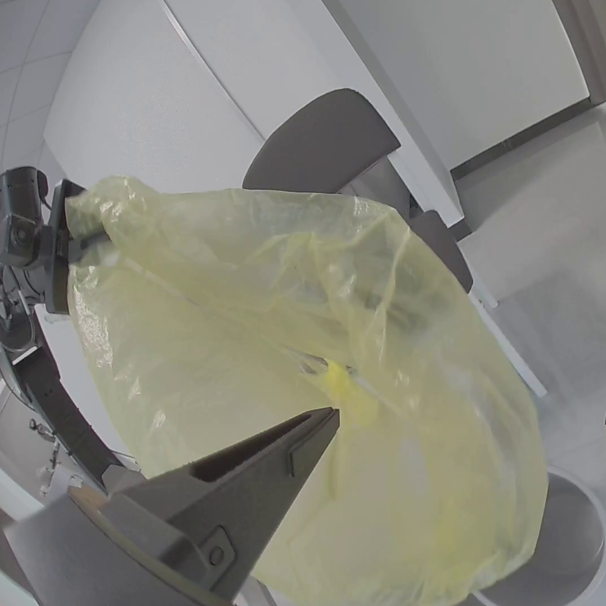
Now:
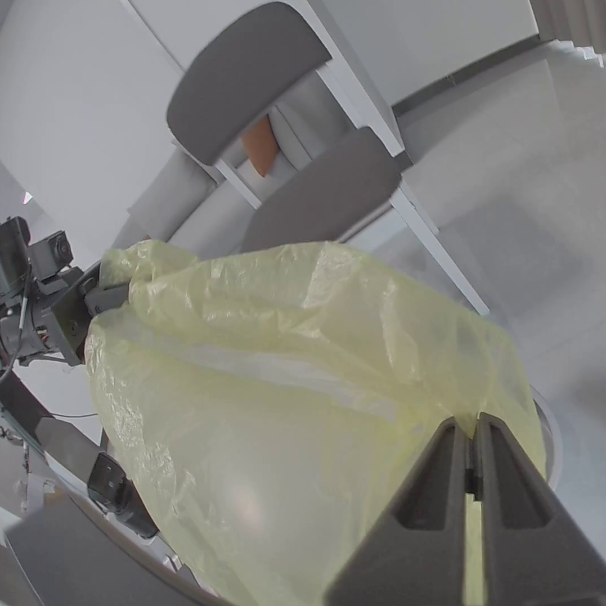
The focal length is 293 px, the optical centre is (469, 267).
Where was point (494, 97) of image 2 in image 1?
[550, 163]
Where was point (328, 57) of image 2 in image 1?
[396, 144]
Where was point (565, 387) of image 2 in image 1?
out of view
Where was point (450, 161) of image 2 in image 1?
[508, 231]
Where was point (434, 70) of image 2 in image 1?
[491, 135]
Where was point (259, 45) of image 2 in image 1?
[330, 130]
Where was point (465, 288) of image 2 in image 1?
[524, 373]
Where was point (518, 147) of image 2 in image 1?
[575, 218]
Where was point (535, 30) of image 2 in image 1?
[586, 93]
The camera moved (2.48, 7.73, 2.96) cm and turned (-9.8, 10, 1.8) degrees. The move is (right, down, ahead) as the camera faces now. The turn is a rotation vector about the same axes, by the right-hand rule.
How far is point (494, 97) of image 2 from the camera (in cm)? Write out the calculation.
Match in image 1: (550, 163)
Lens distortion: too large to triangulate
Depth by eye ≈ 145.6 cm
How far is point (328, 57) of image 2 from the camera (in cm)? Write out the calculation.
Match in image 1: (396, 144)
Lens distortion: too large to triangulate
Depth by eye ≈ 51.2 cm
